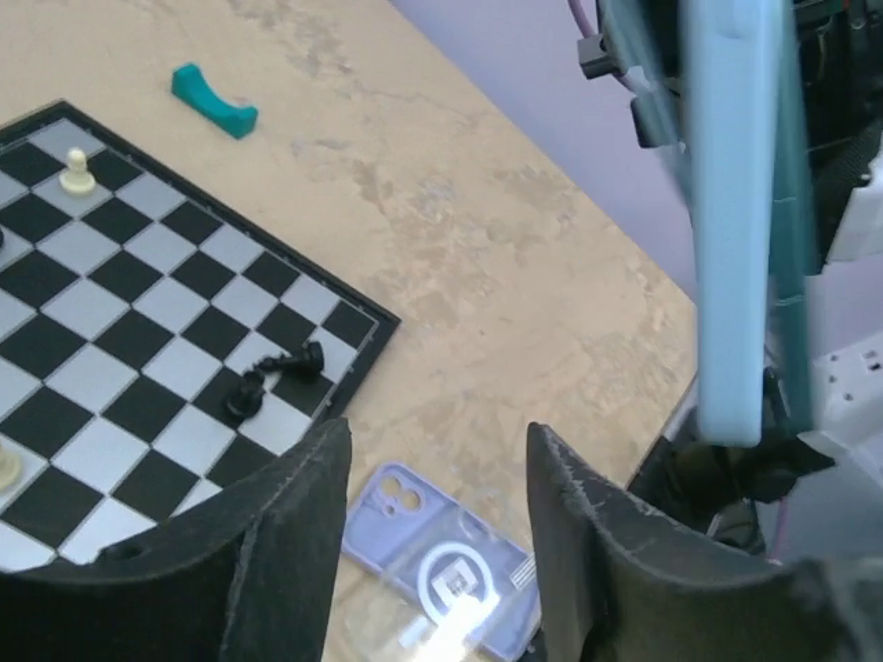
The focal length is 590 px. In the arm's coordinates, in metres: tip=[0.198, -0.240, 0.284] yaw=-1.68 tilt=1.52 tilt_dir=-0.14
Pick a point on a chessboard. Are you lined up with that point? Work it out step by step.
Chessboard: pixel (71, 341)
Going straight down, the gripper lands at: (261, 634)
Gap right in the picture ≈ -0.148 m
Gap up in the picture ≈ 0.151 m
Picture right, in the arm's axes = (cos(yaw), sin(yaw)) = (cos(-1.68), sin(-1.68)) = (-0.109, -0.994)
Picture up, in the arm's axes = (-sin(yaw), cos(yaw)) = (0.994, -0.109)
Move = gap right · picture right + gap up · picture up = -0.148 · (-0.109, -0.994) + 0.151 · (0.994, -0.109) = (0.166, 0.131) m
New position = tip + move = (0.198, -0.240) + (0.166, 0.131) = (0.364, -0.109) m
Length of the move = √(0.166² + 0.131²) = 0.211 m
Lined up (within 0.02 m)? 0.211 ≥ 0.02, so no
